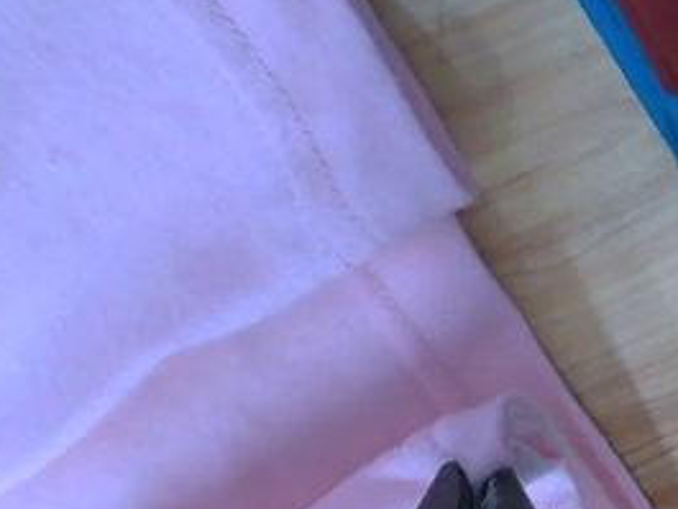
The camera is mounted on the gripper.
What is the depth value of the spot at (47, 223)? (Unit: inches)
~7 inches.
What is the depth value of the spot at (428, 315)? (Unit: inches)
~7 inches.
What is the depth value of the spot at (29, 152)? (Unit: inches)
~7 inches.
